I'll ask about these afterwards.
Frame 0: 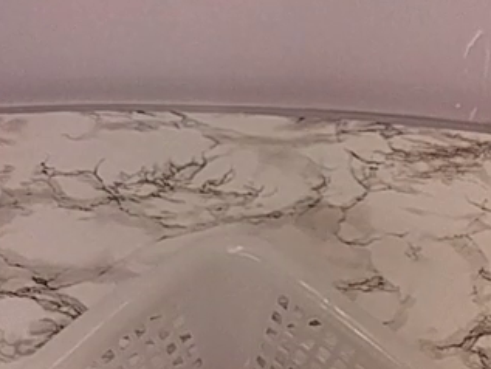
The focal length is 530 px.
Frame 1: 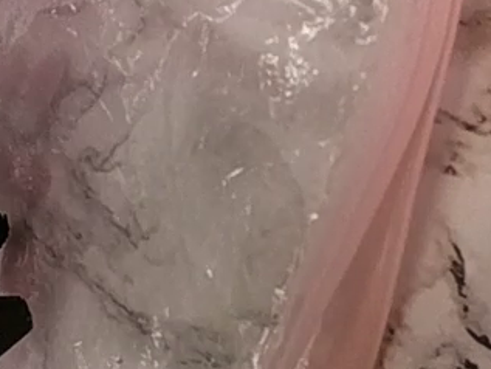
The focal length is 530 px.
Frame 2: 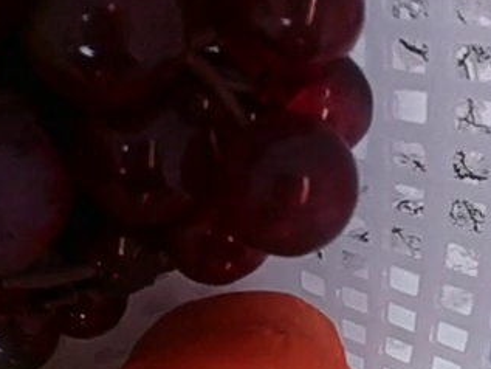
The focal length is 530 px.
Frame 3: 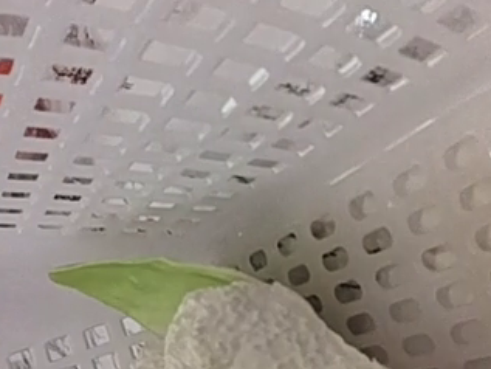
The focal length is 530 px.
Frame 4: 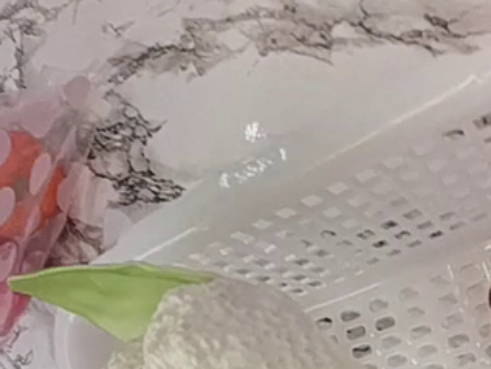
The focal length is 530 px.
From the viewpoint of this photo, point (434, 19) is 25.1 centimeters away.
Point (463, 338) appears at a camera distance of 22.7 centimeters.
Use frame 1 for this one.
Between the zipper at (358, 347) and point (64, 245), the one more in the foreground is the zipper at (358, 347).
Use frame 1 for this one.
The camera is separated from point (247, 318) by 13.2 centimeters.
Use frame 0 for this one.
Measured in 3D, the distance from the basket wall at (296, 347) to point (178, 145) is 25.1 centimeters.
